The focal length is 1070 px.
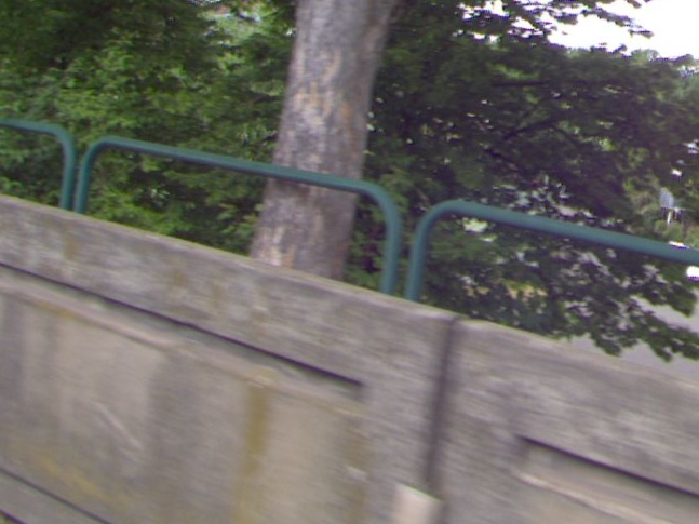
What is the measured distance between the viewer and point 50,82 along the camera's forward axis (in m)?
9.17

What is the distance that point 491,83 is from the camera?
1155 cm

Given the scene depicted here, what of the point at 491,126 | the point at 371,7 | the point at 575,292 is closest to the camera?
the point at 371,7

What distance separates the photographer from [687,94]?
385 inches

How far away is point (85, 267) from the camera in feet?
29.5

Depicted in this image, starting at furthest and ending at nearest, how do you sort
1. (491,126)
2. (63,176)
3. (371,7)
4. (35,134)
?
(491,126) > (63,176) > (35,134) > (371,7)

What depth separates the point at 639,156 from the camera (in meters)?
9.59

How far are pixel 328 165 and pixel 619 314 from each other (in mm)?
4052

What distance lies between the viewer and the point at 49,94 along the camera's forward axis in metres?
9.16

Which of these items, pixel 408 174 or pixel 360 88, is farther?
pixel 408 174

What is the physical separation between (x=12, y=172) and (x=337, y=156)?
332cm

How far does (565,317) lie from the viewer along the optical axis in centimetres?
975

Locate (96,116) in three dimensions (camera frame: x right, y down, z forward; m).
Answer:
(-1.94, -1.15, 9.24)

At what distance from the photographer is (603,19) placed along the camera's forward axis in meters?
9.80

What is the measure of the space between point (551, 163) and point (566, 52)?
111cm

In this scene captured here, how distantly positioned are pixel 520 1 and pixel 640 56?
209 centimetres

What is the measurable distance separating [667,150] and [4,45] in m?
6.13

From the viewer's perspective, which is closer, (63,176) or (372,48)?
(372,48)

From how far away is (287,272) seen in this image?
6.74 metres

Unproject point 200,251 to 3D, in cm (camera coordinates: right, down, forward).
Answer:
(-139, -13, 1129)

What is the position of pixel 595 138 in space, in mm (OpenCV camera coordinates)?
(2197, -1054, 9464)

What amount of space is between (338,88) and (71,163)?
2392mm

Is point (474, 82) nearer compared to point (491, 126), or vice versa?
point (474, 82)
